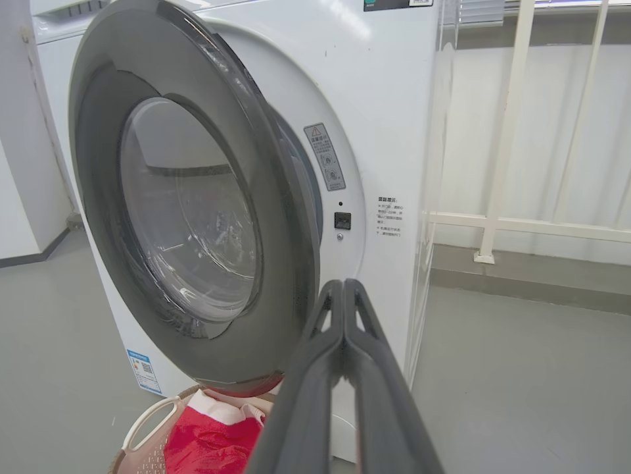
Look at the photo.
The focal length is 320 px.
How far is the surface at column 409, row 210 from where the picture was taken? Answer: 36.9cm.
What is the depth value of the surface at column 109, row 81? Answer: 42.2cm.
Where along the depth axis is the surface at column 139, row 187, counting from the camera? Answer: 53.3cm.
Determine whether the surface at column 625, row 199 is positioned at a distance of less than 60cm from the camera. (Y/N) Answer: N.
